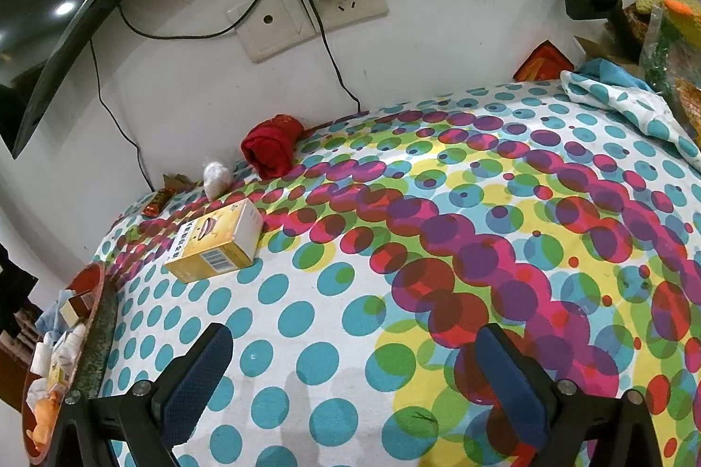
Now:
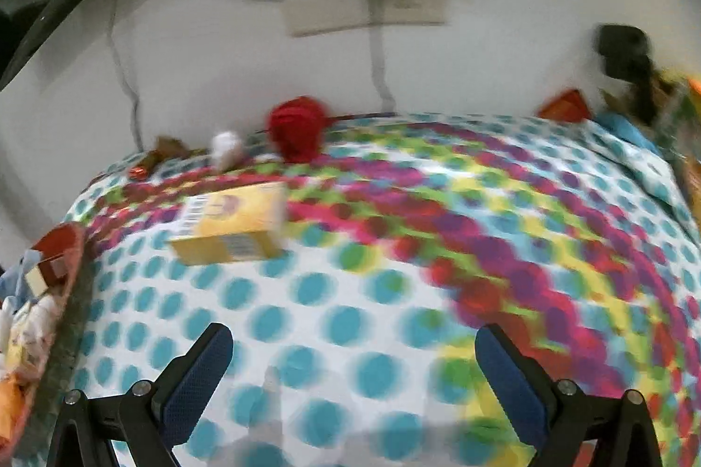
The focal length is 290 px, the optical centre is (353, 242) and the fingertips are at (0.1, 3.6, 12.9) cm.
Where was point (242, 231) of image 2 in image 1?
[215, 246]
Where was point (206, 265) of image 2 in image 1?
[197, 281]
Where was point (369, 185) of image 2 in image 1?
[332, 186]
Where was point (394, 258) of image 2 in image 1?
[345, 251]
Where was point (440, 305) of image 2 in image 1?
[384, 291]
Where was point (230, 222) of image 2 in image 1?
[207, 241]
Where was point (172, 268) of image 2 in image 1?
[173, 287]
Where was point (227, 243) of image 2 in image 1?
[207, 259]
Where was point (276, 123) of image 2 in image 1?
[246, 146]
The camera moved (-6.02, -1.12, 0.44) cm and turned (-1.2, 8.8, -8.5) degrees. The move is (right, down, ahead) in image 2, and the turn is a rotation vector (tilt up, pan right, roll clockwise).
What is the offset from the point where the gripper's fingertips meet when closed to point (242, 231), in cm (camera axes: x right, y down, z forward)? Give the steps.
Same point in image 1: (215, 246)
Lens distortion: too large to triangulate
Estimated depth ~ 17.6 cm
Right of the camera ~ -7.1 cm
Down from the camera ~ -0.7 cm
From the fingertips = (right, down, depth) - fingertips = (-7.1, -0.7, 17.6) - (0.1, 3.6, 12.9) = (-7.2, -4.3, 4.7) cm
Between the fingers? no
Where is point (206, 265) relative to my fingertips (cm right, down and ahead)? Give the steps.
Same point in image 1: (197, 281)
Lens distortion: too large to triangulate
Estimated depth ~ 19.9 cm
Right of the camera ~ -11.2 cm
Down from the camera ~ 1.7 cm
From the fingertips = (right, down, depth) - fingertips = (-11.2, 1.7, 19.9) - (0.1, 3.6, 12.9) = (-11.3, -1.9, 7.0) cm
Between the fingers? no
